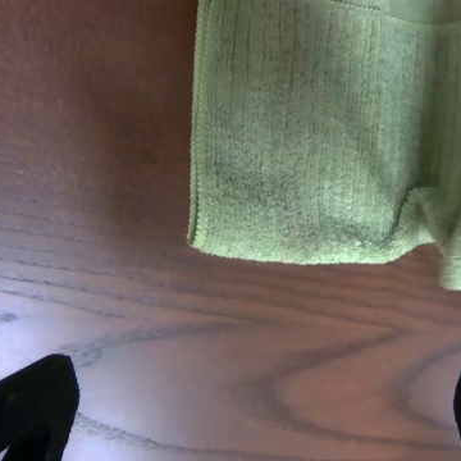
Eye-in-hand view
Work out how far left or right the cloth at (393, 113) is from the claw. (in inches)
right 3.0 inches
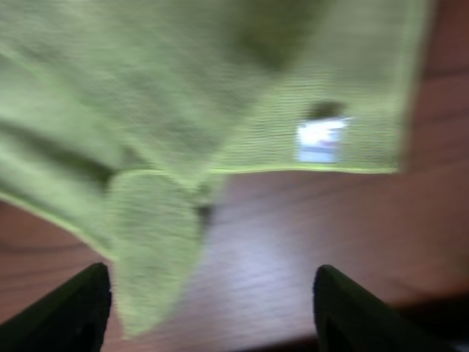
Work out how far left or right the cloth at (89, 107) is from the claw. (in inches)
left 3.2 inches
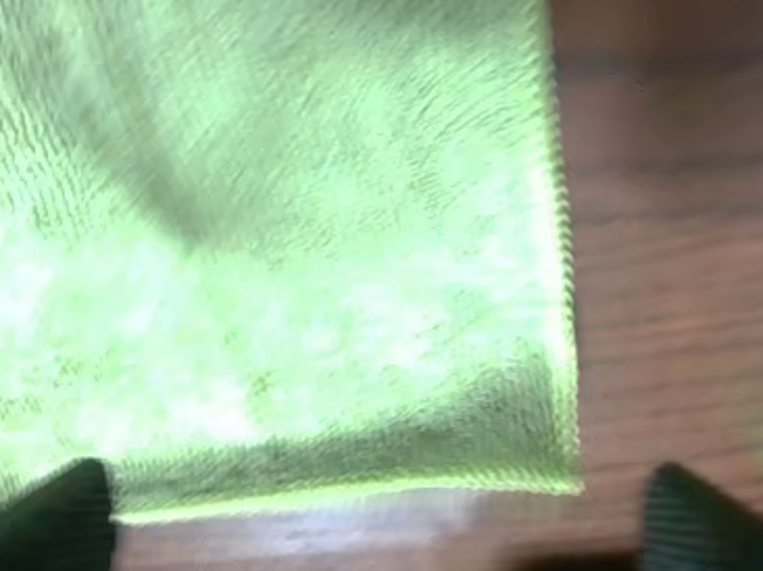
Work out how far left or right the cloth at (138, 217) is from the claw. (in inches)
left 1.7 inches
